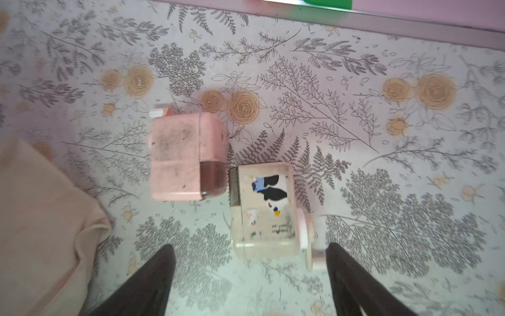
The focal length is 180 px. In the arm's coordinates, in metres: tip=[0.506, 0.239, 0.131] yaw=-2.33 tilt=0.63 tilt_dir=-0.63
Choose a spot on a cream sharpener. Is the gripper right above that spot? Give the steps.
Cream sharpener: at (262, 211)
Going straight down, the gripper lands at: (257, 228)
Gap right in the picture: about 0.005 m
Gap up in the picture: about 0.014 m
Picture right, in the arm's axes = (cos(yaw), sin(yaw)) = (cos(-2.33), sin(-2.33)) = (-0.688, -0.725)
Picture up, in the arm's axes = (-sin(yaw), cos(yaw)) = (0.725, -0.688)
Move = gap right * picture right + gap up * picture up = 0.005 * (-0.688, -0.725) + 0.014 * (0.725, -0.688) = (0.007, -0.013) m
New position = tip + move = (0.506, 0.239) + (0.007, -0.013) = (0.513, 0.226) m
Length of the move = sqrt(0.007^2 + (-0.013)^2) = 0.015 m
Lined up (within 0.02 m)? 0.015 < 0.02, so yes
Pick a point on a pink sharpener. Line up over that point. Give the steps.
Pink sharpener: at (186, 158)
Going straight down, the gripper lands at: (257, 228)
Gap right in the picture: about -0.065 m
Gap up in the picture: about 0.058 m
Picture right, in the arm's axes = (cos(yaw), sin(yaw)) = (cos(-2.33), sin(-2.33)) = (-0.688, -0.725)
Picture up, in the arm's axes = (-sin(yaw), cos(yaw)) = (0.725, -0.688)
Move = gap right * picture right + gap up * picture up = -0.065 * (-0.688, -0.725) + 0.058 * (0.725, -0.688) = (0.087, 0.007) m
New position = tip + move = (0.506, 0.239) + (0.087, 0.007) = (0.593, 0.246) m
Length of the move = sqrt(0.087^2 + 0.007^2) = 0.087 m
Lined up before the move (within 0.02 m)? 0.087 >= 0.02, so no
